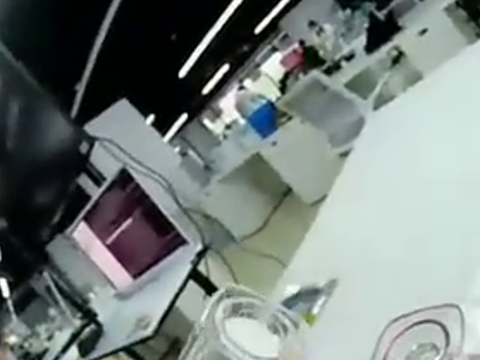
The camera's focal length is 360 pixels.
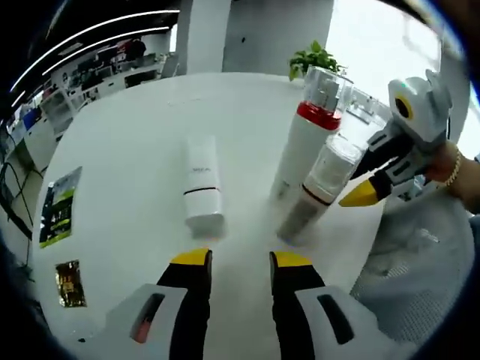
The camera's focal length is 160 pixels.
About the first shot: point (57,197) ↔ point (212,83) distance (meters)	4.83
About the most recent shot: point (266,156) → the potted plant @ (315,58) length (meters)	0.92
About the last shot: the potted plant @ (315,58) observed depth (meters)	0.69
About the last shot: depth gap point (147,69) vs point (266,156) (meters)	1.33
